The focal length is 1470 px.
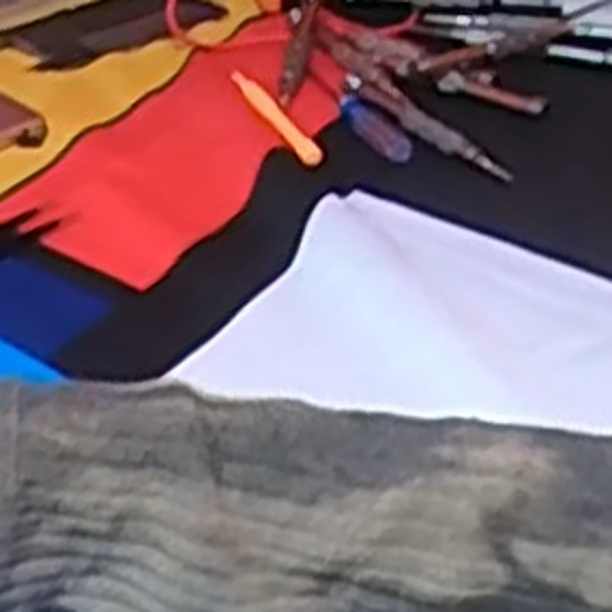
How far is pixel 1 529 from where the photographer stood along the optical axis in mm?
324

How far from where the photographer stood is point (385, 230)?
547 millimetres

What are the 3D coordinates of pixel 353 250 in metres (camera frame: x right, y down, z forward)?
(0.017, -0.020, 0.534)

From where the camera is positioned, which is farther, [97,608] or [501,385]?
[501,385]

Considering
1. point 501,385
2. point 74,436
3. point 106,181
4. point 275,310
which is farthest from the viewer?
point 106,181

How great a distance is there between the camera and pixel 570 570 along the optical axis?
34.9 cm

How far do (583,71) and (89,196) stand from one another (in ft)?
0.771

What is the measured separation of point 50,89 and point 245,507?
1.181ft

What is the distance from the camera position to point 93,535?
335 millimetres

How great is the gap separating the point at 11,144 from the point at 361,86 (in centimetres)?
15.5

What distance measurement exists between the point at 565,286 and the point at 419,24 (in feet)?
0.743

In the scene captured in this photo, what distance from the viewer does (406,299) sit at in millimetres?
505

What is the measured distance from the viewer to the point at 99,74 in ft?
2.190

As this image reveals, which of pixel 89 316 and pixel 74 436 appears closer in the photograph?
pixel 74 436

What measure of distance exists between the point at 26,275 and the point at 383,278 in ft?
0.425

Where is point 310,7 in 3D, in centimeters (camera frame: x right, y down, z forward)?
(0.2, -14.5, 70.8)

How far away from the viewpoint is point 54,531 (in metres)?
0.332

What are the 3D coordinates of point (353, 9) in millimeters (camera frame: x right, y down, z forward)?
(23, -145, 716)

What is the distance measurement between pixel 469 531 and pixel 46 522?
9.7 centimetres

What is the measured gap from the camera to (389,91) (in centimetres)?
64.2

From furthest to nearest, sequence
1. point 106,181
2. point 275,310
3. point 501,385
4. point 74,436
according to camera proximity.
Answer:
point 106,181 > point 275,310 > point 501,385 > point 74,436

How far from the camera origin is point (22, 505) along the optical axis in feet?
1.064
